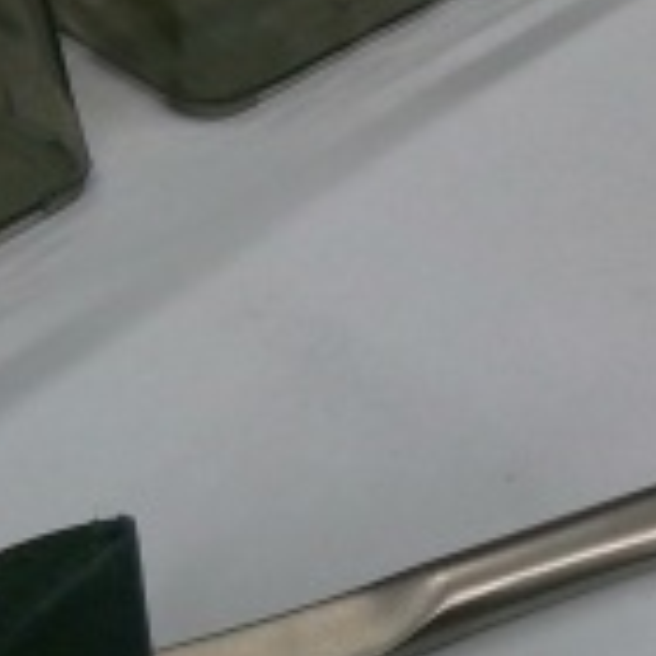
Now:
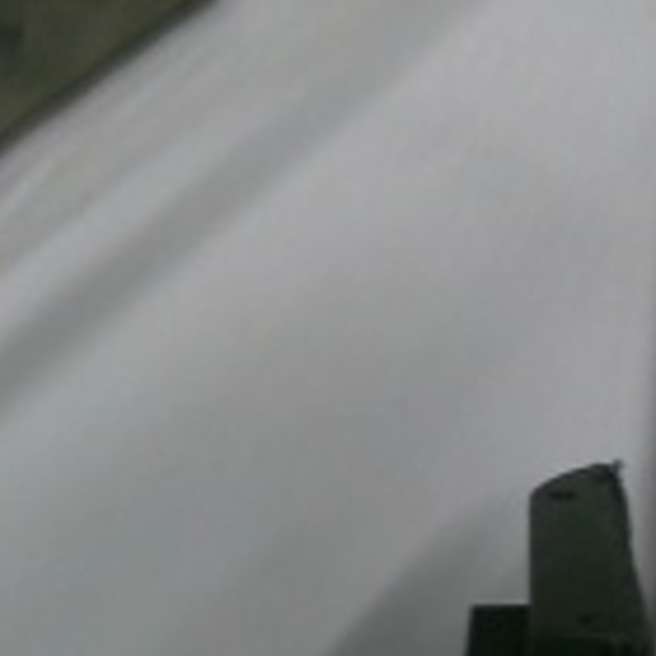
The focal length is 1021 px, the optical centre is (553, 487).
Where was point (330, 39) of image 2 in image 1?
[170, 236]
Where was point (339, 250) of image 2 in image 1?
[154, 406]
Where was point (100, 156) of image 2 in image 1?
out of view
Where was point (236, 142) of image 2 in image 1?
[73, 316]
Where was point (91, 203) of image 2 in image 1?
out of view
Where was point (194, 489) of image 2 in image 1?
out of view
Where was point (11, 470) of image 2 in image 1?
out of view
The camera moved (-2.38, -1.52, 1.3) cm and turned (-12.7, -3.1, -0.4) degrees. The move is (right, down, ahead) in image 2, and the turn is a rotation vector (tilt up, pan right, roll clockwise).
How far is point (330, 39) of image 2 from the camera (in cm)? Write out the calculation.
Same point in image 1: (170, 236)
Lens distortion: small
With the camera's turn undone = (170, 236) rotated by (12.7, 3.1, 0.4) degrees = (205, -17)
Shift in x = 205 - 330 = -125 px
Pixels from centre = 205 - 553 = -348 px
Depth = (focal length * move right - pixels from centre * move ahead) / shift = (1021 * (-2.38) - (-348) * 1.3) / (-125) = (-2429.98 - (-452.4)) / (-125) = -1977.58 / (-125) = 15.8 cm
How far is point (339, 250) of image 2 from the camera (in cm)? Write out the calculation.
Same point in image 1: (154, 406)
Lens distortion: small
With the camera's turn undone = (154, 406) rotated by (12.7, 3.1, 0.4) degrees = (202, 172)
Shift in x = 202 - 339 = -137 px
Pixels from centre = 202 - 553 = -351 px
Depth = (focal length * move right - pixels from centre * move ahead) / shift = (1021 * (-2.38) - (-351) * 1.3) / (-137) = (-2429.98 - (-456.3)) / (-137) = -1973.68 / (-137) = 14.4 cm
